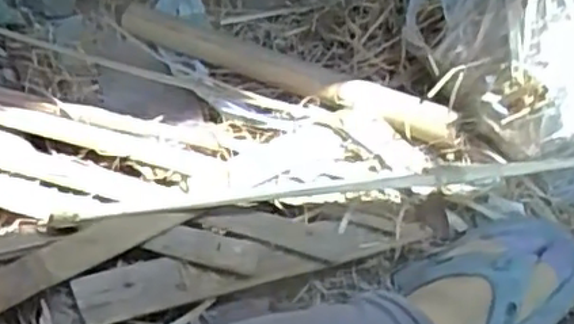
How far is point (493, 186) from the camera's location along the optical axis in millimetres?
820

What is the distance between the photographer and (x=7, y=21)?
93.2cm

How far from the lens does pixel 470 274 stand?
0.707m

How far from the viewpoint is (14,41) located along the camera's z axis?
86.3 centimetres

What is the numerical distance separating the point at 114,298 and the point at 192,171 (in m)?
0.166

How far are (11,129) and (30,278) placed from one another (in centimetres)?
21.2

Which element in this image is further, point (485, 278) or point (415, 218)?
point (415, 218)

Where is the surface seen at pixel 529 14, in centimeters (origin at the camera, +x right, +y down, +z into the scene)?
(25.1, -15.4, 78.9)

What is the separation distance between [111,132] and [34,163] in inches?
3.34

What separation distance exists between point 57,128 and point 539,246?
49.5cm

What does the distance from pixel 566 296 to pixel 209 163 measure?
36.5 cm

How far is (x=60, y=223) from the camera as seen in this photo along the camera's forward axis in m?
0.682

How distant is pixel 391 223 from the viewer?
790mm

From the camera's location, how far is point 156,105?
2.912 ft

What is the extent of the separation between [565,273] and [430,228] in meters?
0.137

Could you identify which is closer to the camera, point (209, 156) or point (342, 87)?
point (209, 156)

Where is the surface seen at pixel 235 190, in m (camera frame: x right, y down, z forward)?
(-0.051, 0.027, 0.741)

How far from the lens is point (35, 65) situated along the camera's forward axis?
2.833ft

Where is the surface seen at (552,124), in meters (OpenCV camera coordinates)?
(0.268, -0.040, 0.785)

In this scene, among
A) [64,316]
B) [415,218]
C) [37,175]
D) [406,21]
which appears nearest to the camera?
[64,316]

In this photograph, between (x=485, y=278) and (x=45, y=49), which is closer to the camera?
(x=485, y=278)

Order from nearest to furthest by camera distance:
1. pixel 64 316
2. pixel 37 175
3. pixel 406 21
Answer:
pixel 64 316 < pixel 37 175 < pixel 406 21

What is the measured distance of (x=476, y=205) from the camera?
82.8 cm
